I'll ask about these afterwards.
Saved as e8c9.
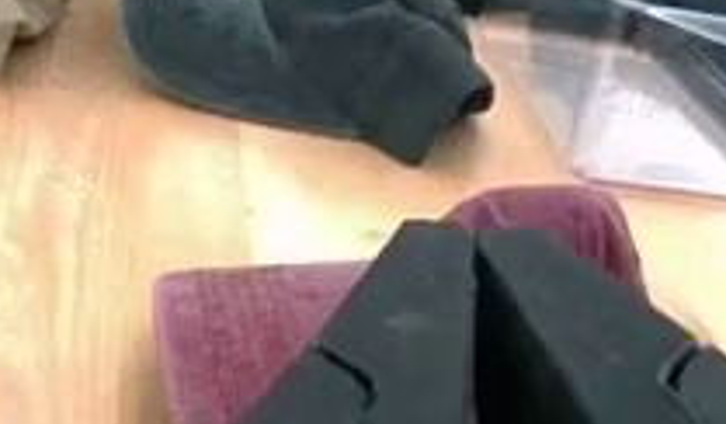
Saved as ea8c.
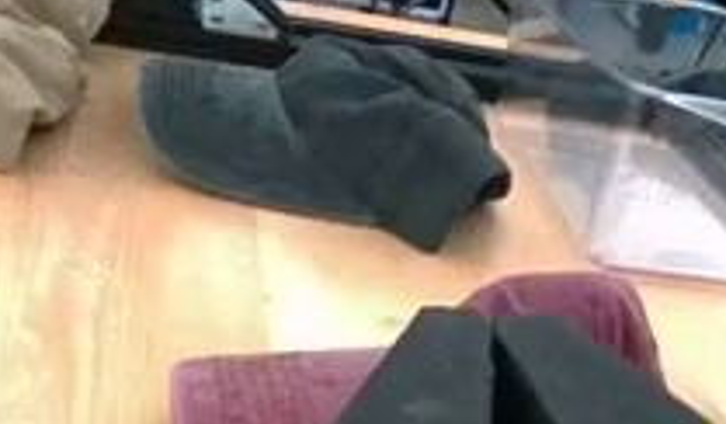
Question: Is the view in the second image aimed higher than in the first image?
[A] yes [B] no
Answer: [A] yes

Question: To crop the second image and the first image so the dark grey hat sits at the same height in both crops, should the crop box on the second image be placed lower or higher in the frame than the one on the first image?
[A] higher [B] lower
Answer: [B] lower

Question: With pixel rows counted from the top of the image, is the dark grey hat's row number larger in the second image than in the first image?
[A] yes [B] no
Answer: [A] yes

